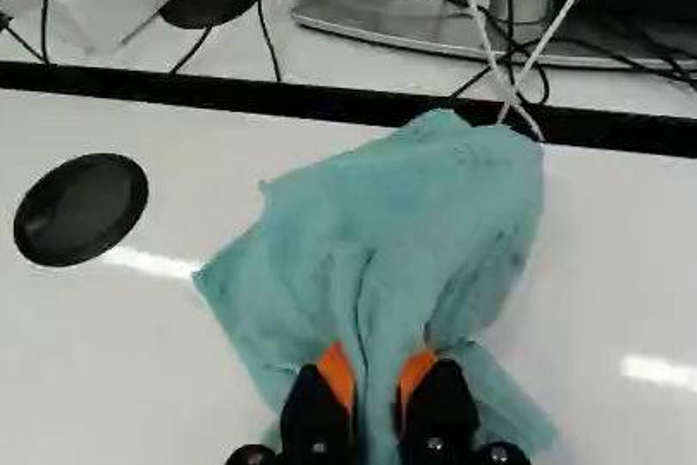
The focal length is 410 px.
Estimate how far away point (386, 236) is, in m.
0.159
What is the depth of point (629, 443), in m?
0.183
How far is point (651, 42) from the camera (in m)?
0.263
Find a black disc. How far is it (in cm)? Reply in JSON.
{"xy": [85, 205], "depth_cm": 26.8}
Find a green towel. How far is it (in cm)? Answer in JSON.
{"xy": [394, 243], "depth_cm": 15.5}
